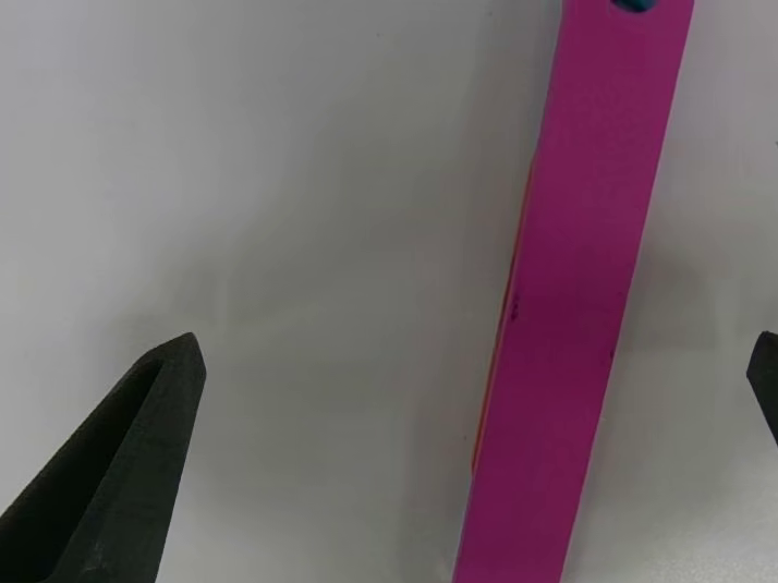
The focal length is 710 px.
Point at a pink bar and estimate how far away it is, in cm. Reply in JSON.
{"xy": [617, 57], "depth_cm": 11.0}
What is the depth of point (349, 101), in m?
0.127
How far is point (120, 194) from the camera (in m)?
0.131
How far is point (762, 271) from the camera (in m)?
0.131
